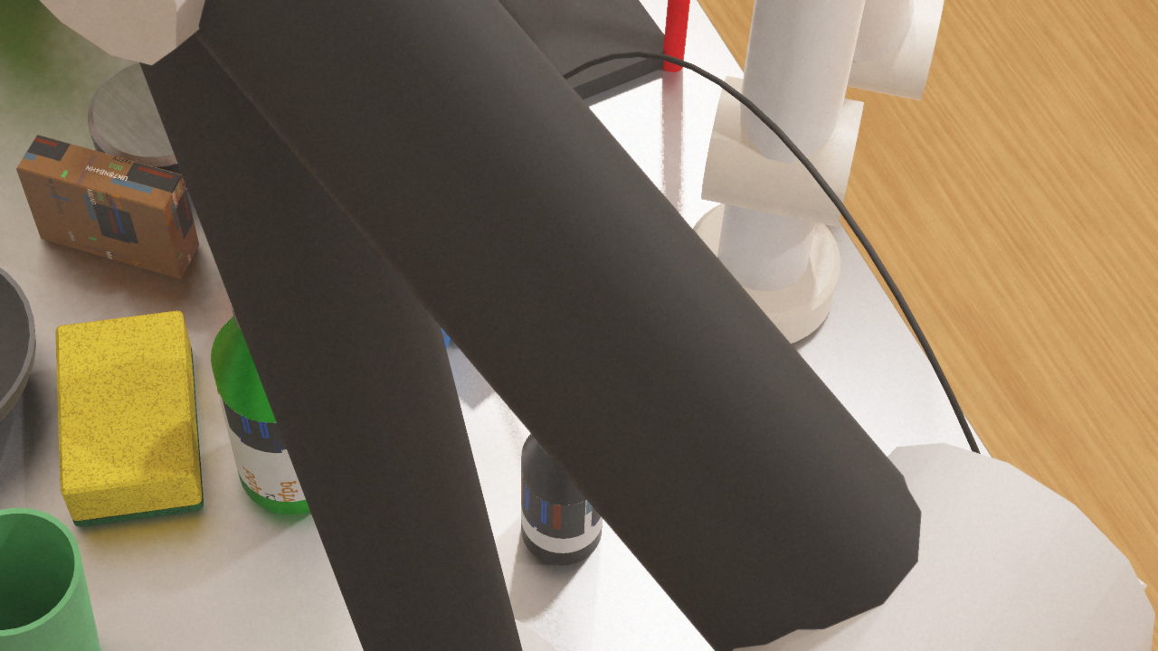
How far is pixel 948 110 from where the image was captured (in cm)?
225.5

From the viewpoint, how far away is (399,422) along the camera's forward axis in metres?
0.65

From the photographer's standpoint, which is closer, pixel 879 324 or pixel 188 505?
pixel 188 505

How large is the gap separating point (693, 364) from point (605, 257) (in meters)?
0.03

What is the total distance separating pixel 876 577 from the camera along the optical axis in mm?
457

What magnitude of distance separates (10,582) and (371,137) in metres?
0.59

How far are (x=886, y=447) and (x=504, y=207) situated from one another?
676 mm

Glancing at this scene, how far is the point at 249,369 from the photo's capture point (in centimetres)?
96.2

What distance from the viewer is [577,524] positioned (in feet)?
3.34

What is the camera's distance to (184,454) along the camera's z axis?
41.01 inches

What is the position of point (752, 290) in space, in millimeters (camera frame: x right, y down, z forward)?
(100, -20, 1116)

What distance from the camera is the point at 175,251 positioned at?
113.1 centimetres

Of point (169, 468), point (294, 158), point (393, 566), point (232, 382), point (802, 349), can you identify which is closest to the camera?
point (294, 158)

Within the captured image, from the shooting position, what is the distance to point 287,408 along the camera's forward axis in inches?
25.49

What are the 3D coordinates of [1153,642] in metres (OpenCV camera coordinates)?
(0.560, 0.309, 1.892)

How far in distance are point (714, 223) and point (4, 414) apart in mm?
416

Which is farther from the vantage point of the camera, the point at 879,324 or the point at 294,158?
the point at 879,324
